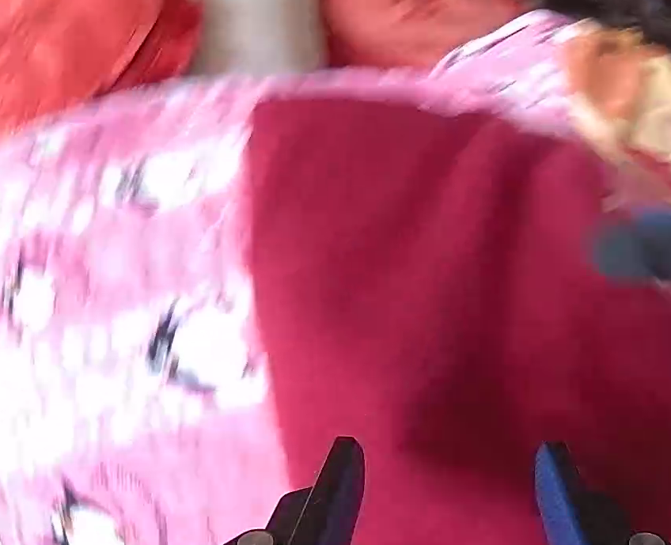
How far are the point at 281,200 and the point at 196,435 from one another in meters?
0.116

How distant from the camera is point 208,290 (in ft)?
0.819

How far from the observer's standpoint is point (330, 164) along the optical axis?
0.702 ft

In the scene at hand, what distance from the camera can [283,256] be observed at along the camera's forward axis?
198 millimetres

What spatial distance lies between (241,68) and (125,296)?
50.1 centimetres

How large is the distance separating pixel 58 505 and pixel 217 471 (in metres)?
0.091

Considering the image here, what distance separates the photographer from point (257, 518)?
198 mm

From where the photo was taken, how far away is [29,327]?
0.763ft

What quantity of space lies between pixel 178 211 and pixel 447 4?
69.4 cm

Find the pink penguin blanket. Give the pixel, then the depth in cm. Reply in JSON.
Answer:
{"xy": [58, 335], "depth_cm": 23.3}

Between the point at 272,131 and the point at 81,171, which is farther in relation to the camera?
the point at 81,171

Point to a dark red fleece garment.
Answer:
[454,296]

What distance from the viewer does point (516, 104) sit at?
37.9 centimetres

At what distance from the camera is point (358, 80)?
16.04 inches

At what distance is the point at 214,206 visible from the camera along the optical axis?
276 millimetres

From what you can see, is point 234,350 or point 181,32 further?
point 181,32

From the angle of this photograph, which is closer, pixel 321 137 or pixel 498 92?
pixel 321 137

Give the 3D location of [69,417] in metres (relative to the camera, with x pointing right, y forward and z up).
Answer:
(-0.142, 0.218, -0.067)

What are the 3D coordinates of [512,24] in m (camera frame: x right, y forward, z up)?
(0.198, 0.521, 0.316)
